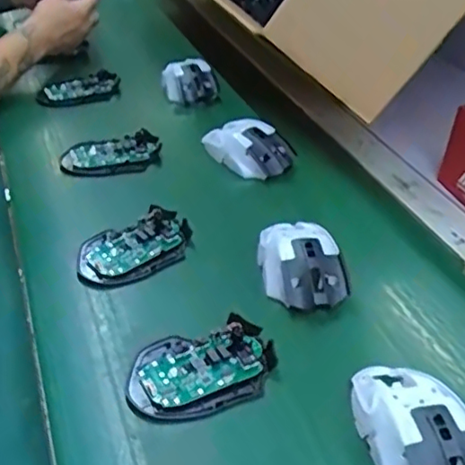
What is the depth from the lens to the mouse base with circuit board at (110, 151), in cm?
69.6
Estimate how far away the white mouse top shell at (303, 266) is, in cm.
53.4
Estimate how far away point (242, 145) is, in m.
0.67
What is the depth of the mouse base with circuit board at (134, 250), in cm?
56.7
